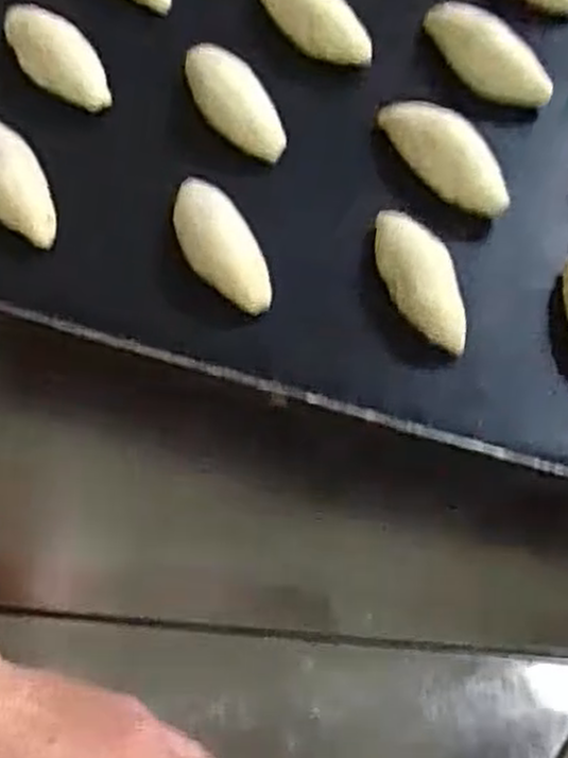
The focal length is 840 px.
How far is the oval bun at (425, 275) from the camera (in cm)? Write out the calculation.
Opposite edges: (386, 211), (459, 356)
Actual size ≈ 8.5 cm
Size in pixels = √((459 - 386)² + (356 - 211)²) = 162 px
Depth = focal length · actual size / size in pixels = 840 · 8.5 / 162 = 44.1 cm
